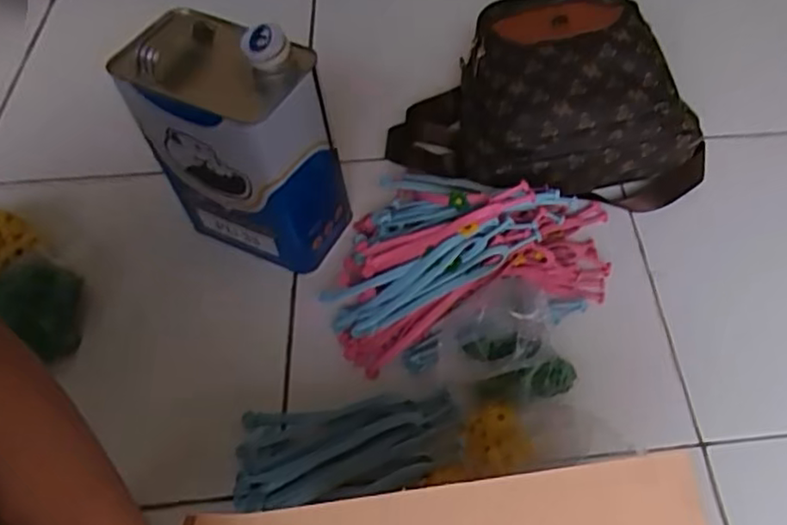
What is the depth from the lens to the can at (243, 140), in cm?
67.6
